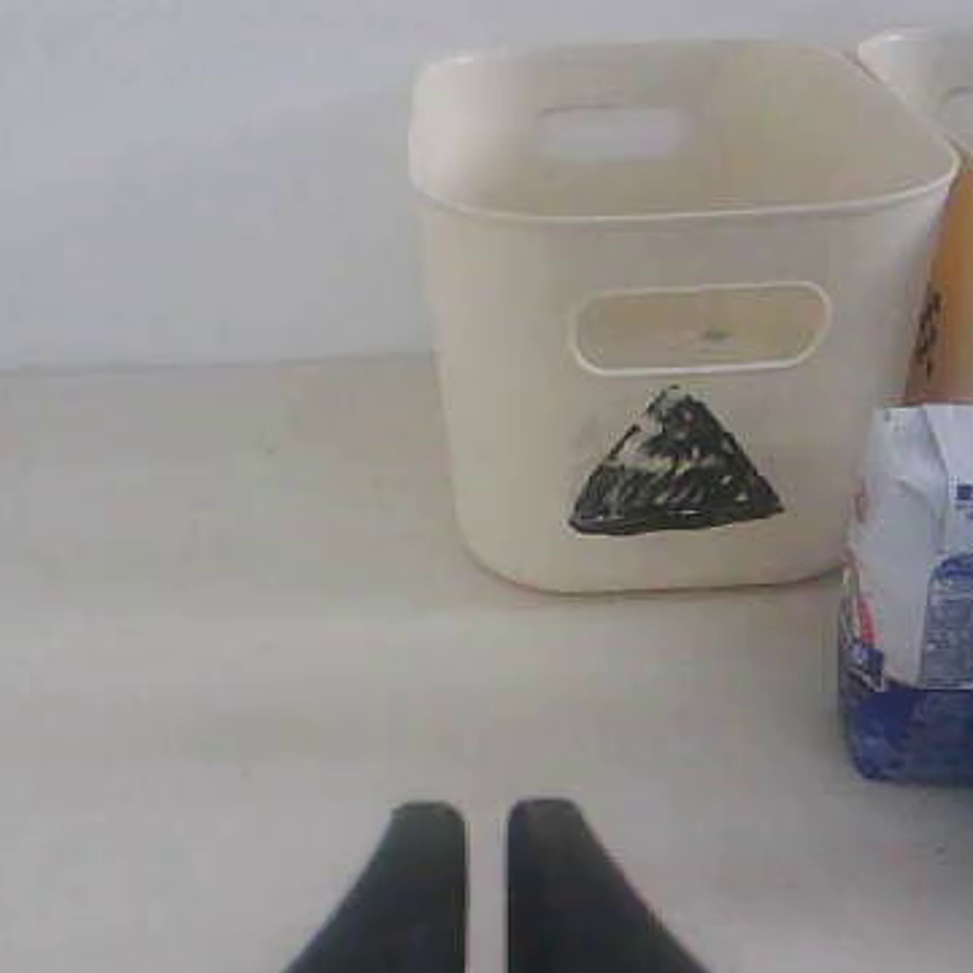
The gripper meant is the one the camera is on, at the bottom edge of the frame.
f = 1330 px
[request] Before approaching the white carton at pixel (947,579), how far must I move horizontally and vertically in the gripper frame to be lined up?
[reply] right by 11.5 cm and down by 4.6 cm
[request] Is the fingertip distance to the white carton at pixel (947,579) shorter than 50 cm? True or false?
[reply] true
